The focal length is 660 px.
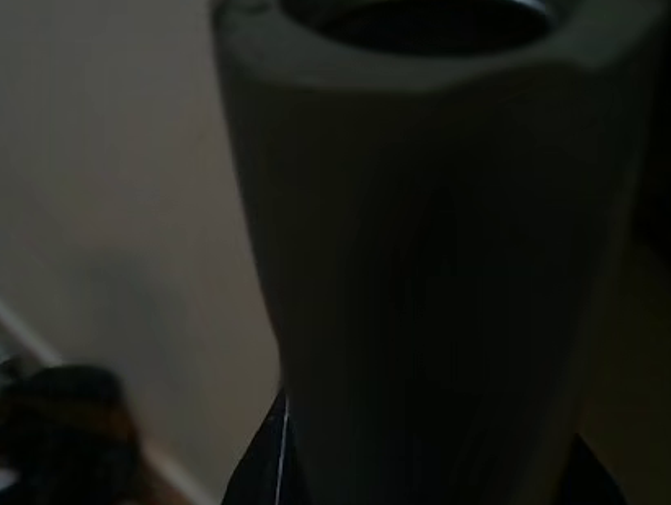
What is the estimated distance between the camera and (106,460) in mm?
898

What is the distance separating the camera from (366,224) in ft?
0.148

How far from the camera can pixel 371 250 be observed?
0.150 feet

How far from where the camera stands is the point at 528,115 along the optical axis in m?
0.044

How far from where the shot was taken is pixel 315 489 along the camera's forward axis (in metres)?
0.062

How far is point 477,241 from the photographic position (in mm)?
46

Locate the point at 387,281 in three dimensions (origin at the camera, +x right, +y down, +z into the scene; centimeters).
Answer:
(0.4, 0.2, 4.7)

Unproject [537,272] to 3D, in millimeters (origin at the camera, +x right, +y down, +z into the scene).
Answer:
(14, 1, 48)

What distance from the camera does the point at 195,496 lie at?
2.898 ft

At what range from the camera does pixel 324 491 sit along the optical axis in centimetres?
6.1

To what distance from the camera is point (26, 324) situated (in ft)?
3.544

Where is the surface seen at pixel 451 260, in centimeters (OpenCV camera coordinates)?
(0.8, 0.1, 4.6)
